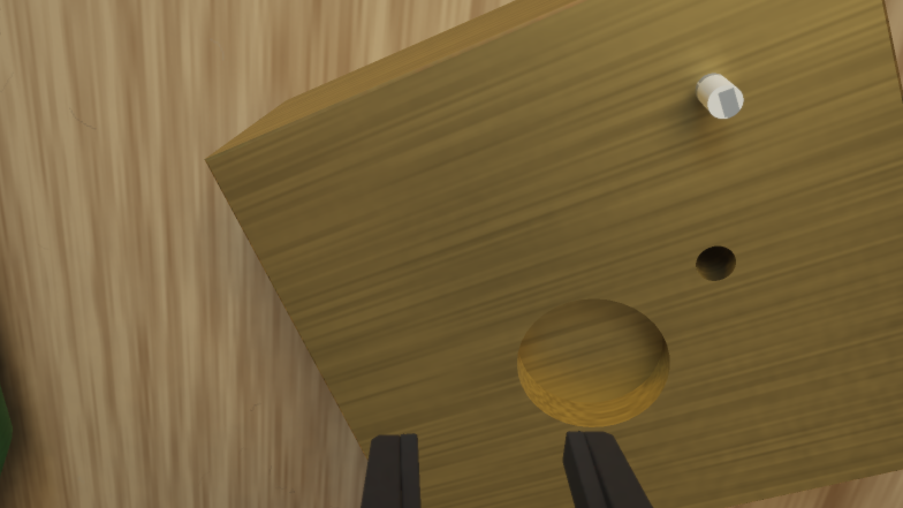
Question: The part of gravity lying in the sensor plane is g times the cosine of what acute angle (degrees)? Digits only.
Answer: 66

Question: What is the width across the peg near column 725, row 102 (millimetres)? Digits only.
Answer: 4

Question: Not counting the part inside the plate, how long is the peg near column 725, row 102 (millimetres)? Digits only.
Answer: 9

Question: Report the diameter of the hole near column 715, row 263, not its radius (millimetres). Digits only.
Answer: 6

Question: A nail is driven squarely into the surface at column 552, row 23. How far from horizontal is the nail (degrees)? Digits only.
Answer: 90

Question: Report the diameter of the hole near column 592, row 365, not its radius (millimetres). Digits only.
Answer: 25

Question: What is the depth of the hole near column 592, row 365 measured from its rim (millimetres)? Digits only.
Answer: 8

